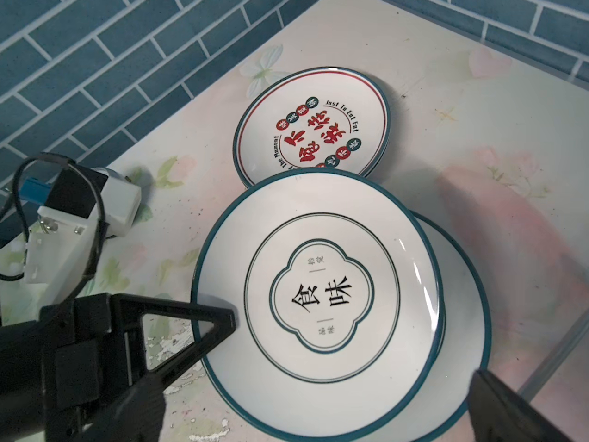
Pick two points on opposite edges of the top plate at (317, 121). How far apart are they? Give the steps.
True size ≈ 19.9 cm
Opposite edges: (236, 131), (389, 116)
Size in the image = √((389 - 236)² + (131 - 116)²) = 154 px
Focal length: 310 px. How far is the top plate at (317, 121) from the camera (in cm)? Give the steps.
Depth = focal length · true size / size in the image = 310 · 19.9 / 154 = 40.1 cm
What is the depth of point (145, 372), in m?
0.17
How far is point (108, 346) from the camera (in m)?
0.17
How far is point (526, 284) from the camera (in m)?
0.28
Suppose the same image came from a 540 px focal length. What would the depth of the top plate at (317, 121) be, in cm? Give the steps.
Depth = focal length · true size / size in the image = 540 · 19.9 / 154 = 69.8 cm
